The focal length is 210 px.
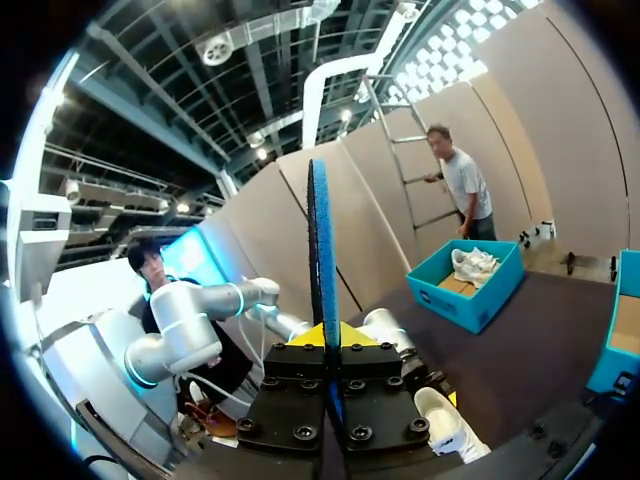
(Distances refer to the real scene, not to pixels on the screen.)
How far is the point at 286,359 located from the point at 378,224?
2.020 m

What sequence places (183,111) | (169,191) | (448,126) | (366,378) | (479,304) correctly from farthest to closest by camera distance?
(169,191) > (183,111) > (448,126) > (479,304) > (366,378)

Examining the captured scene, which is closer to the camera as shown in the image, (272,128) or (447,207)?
(447,207)

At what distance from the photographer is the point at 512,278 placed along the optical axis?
1.633ft

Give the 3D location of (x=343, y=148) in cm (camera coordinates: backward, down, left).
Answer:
(-199.2, -99.9, -10.3)

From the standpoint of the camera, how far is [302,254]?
71.03 inches

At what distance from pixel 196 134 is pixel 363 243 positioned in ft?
16.779

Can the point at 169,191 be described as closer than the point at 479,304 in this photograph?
No

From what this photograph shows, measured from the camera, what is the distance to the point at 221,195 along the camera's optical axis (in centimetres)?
588.7

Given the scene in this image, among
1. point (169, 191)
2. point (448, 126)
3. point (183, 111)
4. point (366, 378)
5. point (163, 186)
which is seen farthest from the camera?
point (169, 191)

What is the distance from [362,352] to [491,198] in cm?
239.7

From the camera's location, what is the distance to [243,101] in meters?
3.884

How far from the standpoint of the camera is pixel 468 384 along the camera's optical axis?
35.3 centimetres

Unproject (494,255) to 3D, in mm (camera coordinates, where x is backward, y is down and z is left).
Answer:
(-605, 34, -589)

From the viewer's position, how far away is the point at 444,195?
1.886 meters

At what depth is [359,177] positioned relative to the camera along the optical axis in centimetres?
201.8

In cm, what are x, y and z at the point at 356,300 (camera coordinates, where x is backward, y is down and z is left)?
(-180.3, 47.8, -20.3)

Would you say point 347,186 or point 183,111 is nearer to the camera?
point 347,186

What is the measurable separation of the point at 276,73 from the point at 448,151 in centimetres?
426.8

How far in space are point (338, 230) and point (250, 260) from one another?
2.992ft

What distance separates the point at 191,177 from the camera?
5036mm

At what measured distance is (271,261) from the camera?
1.899 m

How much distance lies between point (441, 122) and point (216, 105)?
4.619 m
